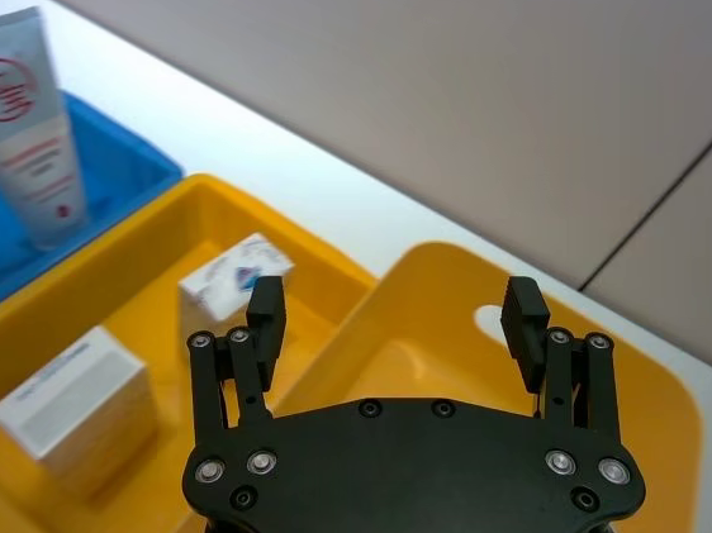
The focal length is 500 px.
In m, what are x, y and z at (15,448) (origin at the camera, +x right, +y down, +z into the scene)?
(-0.204, 0.110, 0.296)

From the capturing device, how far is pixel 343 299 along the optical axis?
36.6 centimetres

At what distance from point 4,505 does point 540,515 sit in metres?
0.244

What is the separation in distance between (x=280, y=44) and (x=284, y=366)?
0.313 meters

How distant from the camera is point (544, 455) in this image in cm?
11.2

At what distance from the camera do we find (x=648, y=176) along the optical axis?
1.164 ft

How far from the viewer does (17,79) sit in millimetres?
266

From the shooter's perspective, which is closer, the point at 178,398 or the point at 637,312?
the point at 178,398

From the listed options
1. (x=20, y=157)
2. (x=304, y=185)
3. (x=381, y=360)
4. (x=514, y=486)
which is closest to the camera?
(x=514, y=486)

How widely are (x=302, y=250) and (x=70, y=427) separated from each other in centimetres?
18.6

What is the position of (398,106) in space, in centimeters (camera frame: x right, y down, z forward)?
(3.8, -14.3, 44.7)

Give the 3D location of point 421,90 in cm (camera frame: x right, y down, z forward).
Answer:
(5.5, -15.0, 42.5)

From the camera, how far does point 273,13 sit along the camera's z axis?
18.48 inches

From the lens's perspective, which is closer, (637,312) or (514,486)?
(514,486)

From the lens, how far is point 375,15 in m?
0.410

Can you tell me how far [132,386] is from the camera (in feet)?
0.791

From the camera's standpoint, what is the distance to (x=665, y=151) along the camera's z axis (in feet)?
1.113

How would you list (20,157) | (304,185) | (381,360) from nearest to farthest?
(20,157), (381,360), (304,185)

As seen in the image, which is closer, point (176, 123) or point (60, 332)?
point (60, 332)

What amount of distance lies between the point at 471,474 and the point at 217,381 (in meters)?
0.078

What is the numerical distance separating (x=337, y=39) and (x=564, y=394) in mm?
394

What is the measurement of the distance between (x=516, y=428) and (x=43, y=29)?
0.974 ft

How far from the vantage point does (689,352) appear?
1.353 ft
